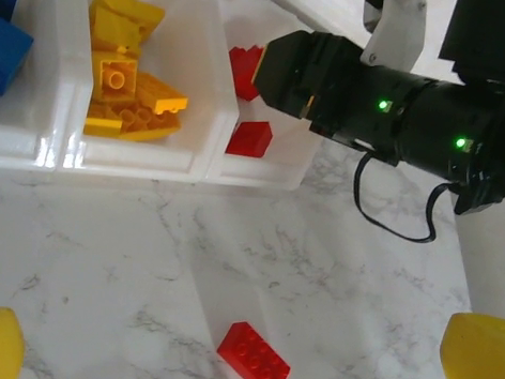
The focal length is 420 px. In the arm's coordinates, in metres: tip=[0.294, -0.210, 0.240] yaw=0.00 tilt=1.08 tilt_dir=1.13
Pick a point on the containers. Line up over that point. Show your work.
Containers: pixel (58, 150)
Going straight down, the gripper lands at: (7, 360)
Offset right in the image: about -0.004 m
Offset up in the image: about 0.133 m
Image right, in the arm's axes = (cos(yaw), sin(yaw)) = (cos(0.00), sin(0.00)) = (1.000, 0.000)
Image up, in the arm's axes = (-sin(yaw), cos(yaw)) = (0.000, 1.000)
Move = offset right * image right + offset up * image up = -0.004 * (1.000, 0.000) + 0.133 * (0.000, 1.000) = (-0.004, 0.133) m
Target = tip + move = (0.294, -0.210) + (-0.004, 0.133) = (0.290, -0.077) m
Distance to move = sqrt((-0.004)^2 + 0.133^2) = 0.133 m
Lined up to begin with (within 0.02 m)? 0.133 >= 0.02, so no
